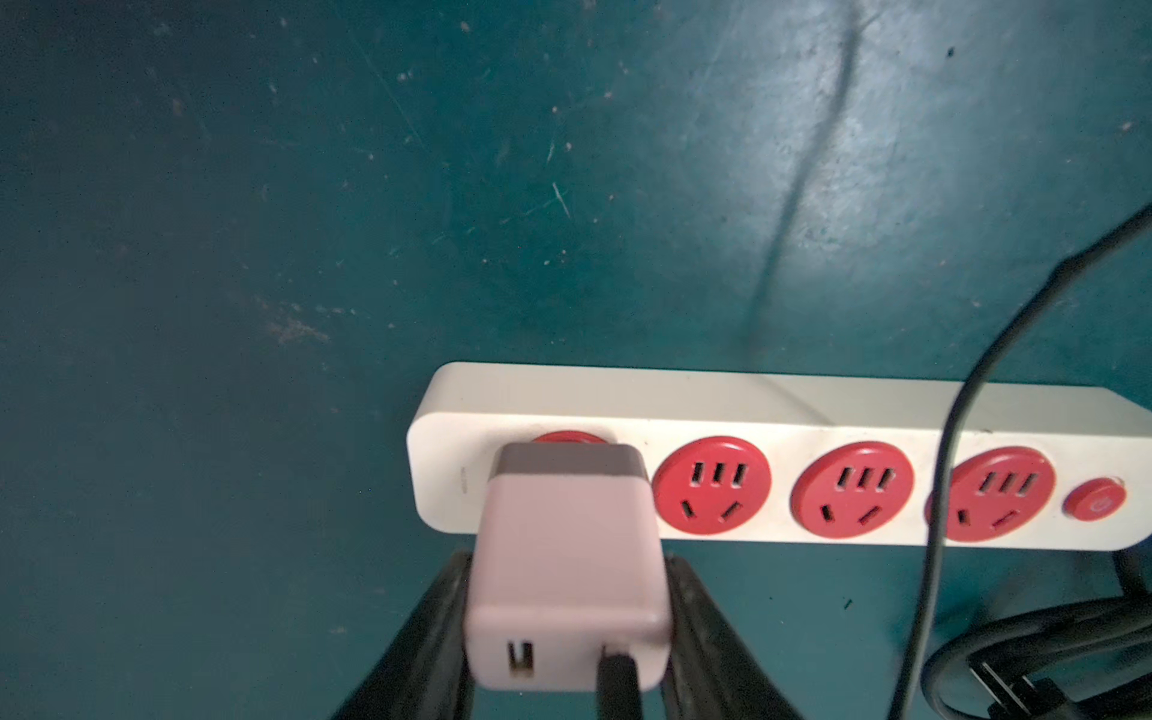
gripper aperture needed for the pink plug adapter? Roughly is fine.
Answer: The real-world width of the pink plug adapter is close to 38mm.
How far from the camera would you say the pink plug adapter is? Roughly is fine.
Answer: Looking through the camera, the pink plug adapter is about 76mm away.
